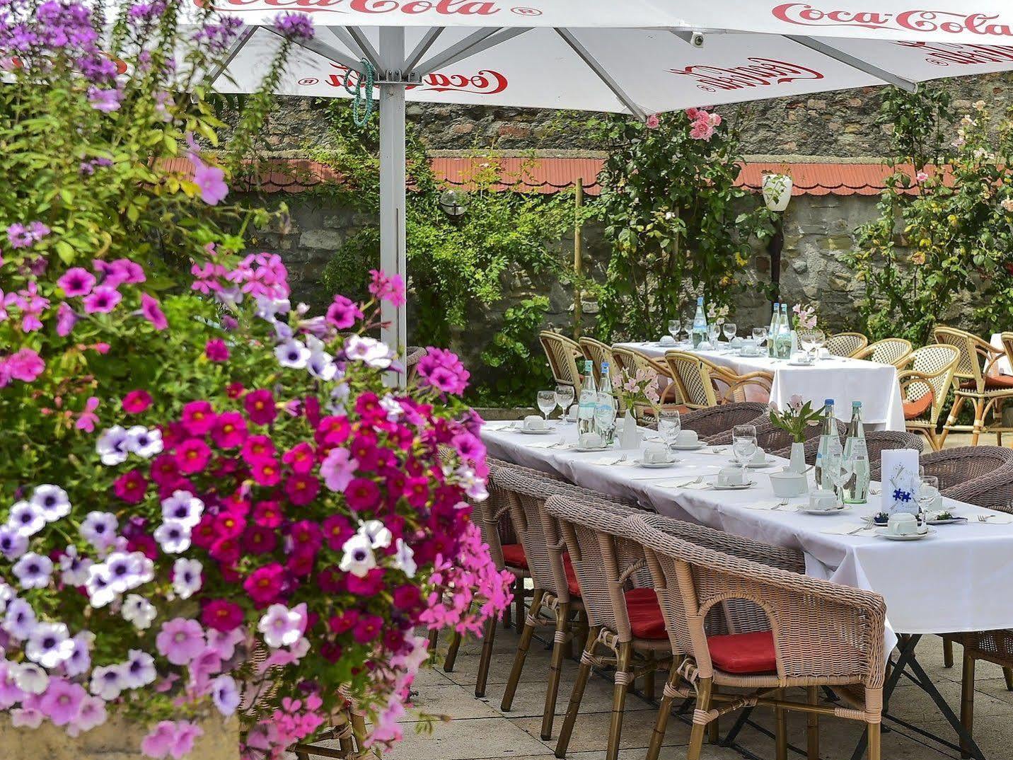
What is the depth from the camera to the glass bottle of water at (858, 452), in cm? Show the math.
Edges: (853, 401), (858, 503)
True span across the view ≈ 30.0 cm
Apparent span = √((858 - 853)² + (503 - 401)²) = 102 px
Focal length ≈ 1600 px
Depth = focal length · true span / apparent span = 1600 · 30.0 / 102 = 470.6 cm
